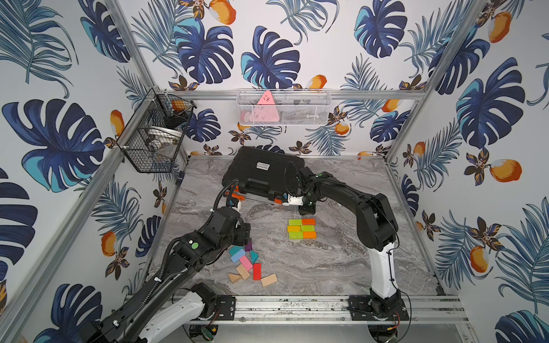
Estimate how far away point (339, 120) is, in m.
1.085
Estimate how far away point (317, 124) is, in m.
0.938
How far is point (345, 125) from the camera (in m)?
1.115
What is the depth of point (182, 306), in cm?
58.8
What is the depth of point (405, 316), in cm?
74.5
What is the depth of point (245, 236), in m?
0.679
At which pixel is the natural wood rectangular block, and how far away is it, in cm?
(266, 280), 81.5 cm
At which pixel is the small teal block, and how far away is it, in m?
(254, 257), 0.861 m
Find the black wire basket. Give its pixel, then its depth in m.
(152, 141), 0.846 m
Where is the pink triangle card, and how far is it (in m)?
(266, 108), 0.940 m
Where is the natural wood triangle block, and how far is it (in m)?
(234, 277), 0.811 m
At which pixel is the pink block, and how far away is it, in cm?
(246, 262), 85.7 cm
